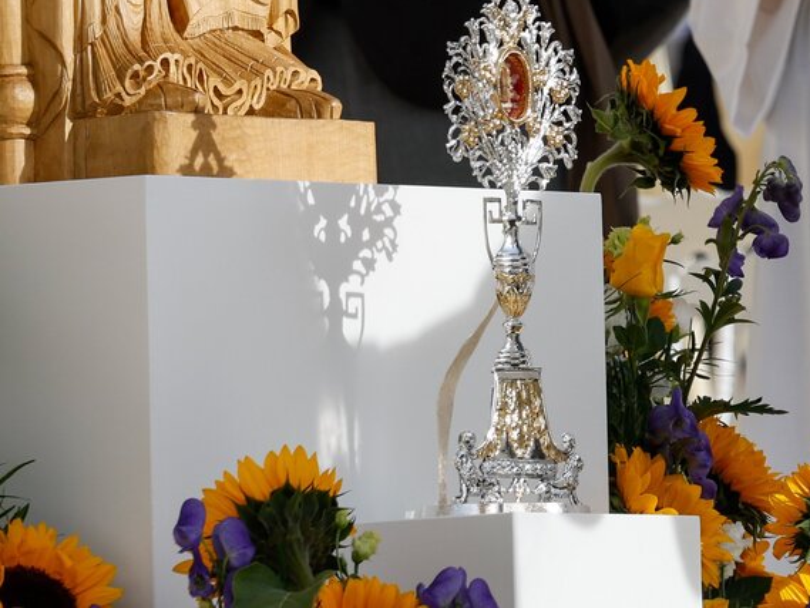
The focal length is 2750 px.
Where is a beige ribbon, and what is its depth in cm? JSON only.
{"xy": [449, 402], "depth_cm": 226.1}
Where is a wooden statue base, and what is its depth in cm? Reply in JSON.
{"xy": [222, 148], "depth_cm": 240.5}
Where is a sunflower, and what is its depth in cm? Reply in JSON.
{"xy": [281, 513], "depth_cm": 196.3}
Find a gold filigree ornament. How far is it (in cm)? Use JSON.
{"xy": [511, 160], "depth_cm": 225.5}
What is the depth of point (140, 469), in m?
2.146
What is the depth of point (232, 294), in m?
2.221
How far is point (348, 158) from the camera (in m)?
2.504
